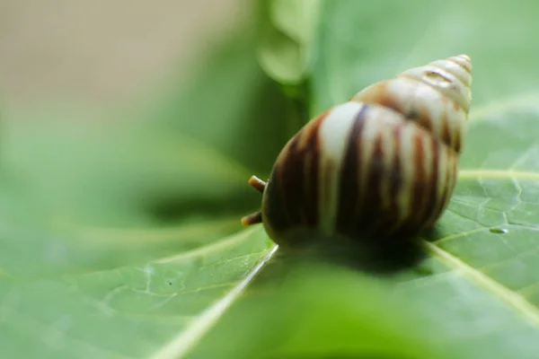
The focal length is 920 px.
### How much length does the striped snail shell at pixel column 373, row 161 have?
4.1 centimeters

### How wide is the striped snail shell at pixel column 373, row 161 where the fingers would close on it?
2.5 centimeters

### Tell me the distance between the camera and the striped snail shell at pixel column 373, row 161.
15.0 centimeters

